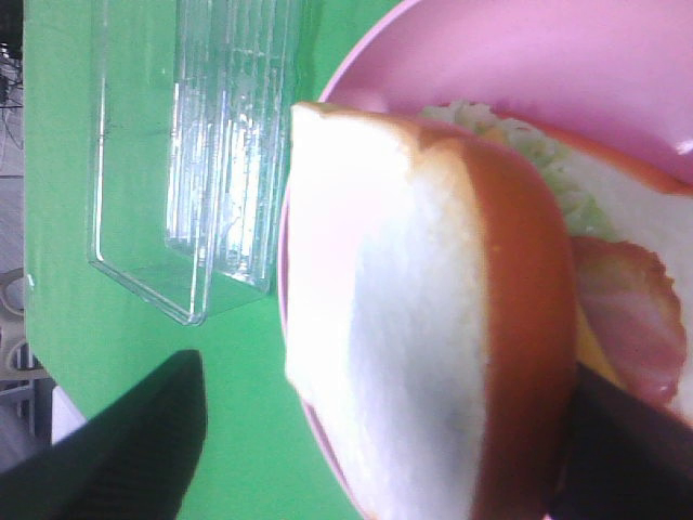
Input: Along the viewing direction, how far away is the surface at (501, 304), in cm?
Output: It's 9.3cm away.
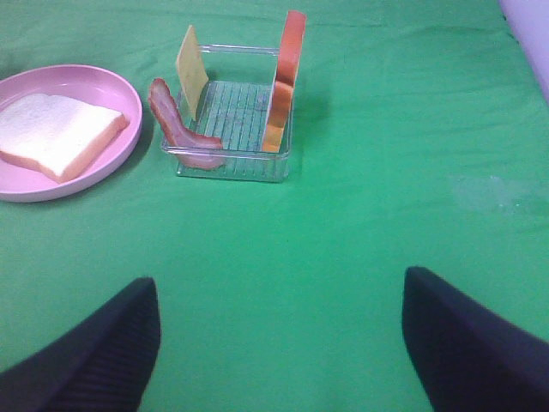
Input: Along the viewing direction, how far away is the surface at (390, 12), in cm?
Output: It's 69.8cm away.
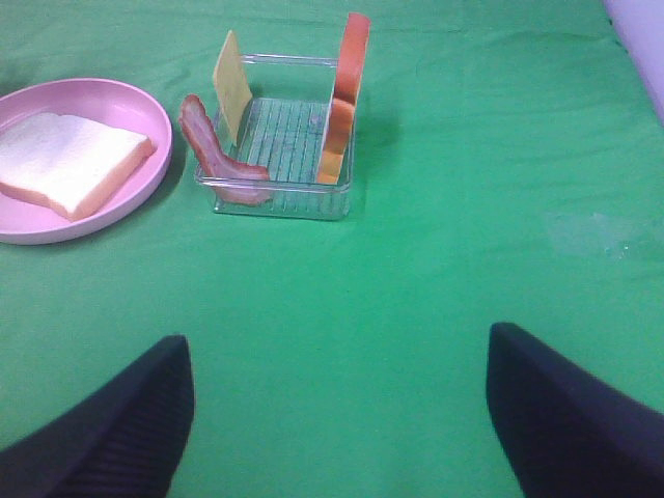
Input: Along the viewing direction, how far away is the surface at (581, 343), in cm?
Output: It's 39.0cm away.
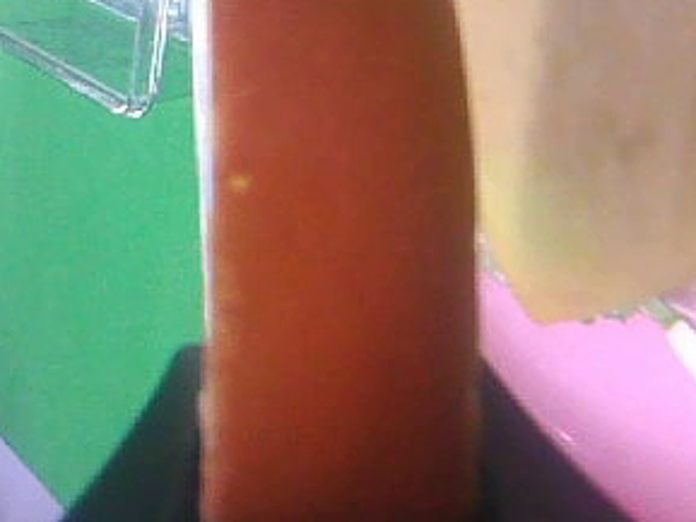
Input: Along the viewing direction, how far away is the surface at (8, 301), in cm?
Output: It's 51.0cm away.
